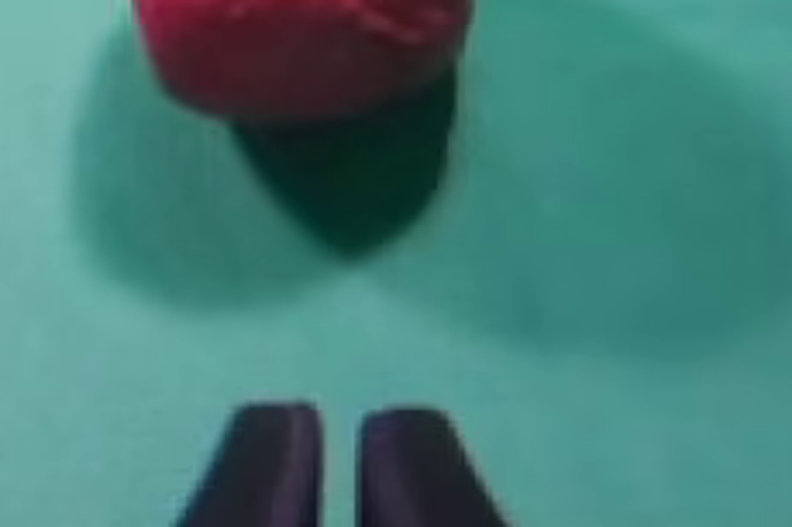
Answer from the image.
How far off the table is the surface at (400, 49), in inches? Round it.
About 2 inches.
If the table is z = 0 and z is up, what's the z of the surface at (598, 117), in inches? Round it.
About 0 inches.
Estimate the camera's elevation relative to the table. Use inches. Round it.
About 13 inches.
